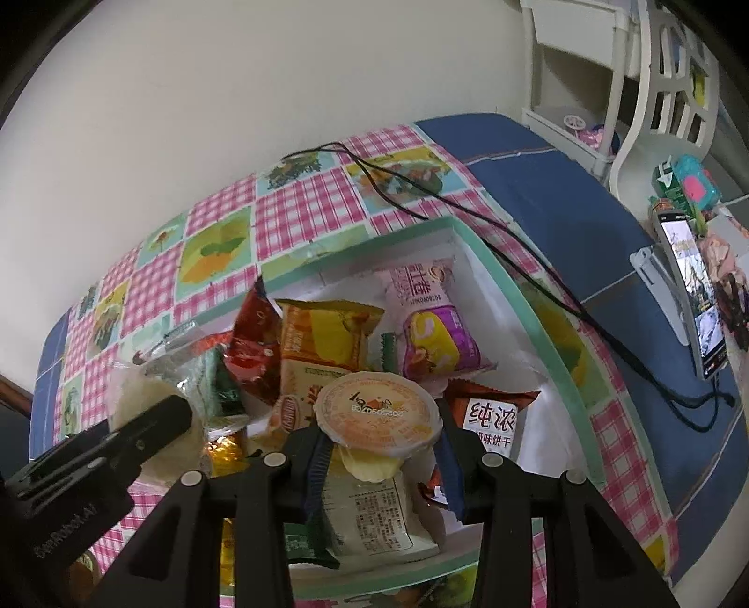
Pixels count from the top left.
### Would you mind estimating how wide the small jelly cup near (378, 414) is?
4.8 cm, roughly.

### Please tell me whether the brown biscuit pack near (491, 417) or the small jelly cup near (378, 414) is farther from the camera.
The brown biscuit pack, I'd say.

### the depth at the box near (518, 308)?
Approximately 18.5 cm.

